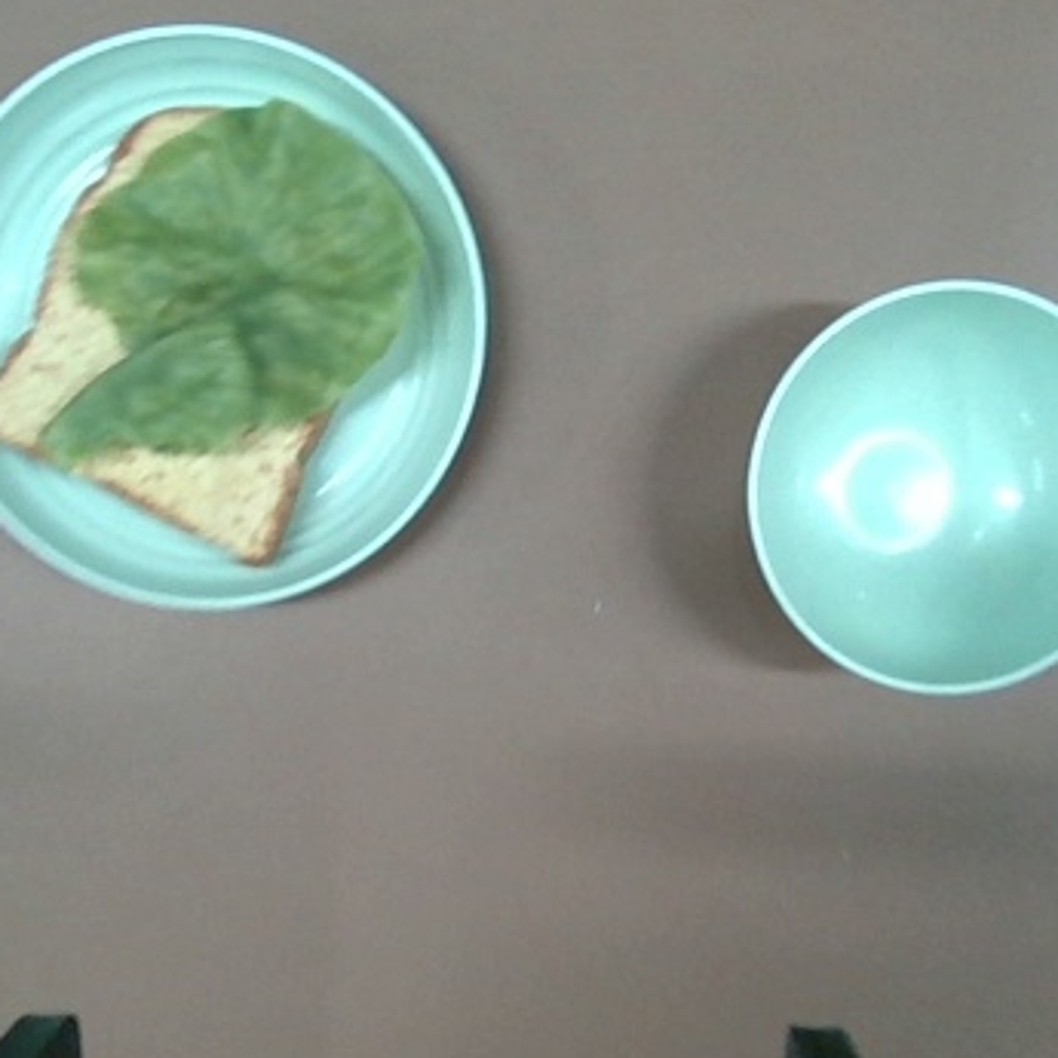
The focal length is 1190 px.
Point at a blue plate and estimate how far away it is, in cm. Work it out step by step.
Pixel: (41, 151)
Endpoints: (200, 26), (200, 608)
Span in pixels = 608 − 26 = 582 px
Physical span ≈ 20.2 cm
Distance = focal length × physical span ÷ span in pixels = 1190 × 20.2 ÷ 582 = 41.3 cm
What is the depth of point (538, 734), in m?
0.454
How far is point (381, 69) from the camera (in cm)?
42.6
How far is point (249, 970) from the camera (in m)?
0.464
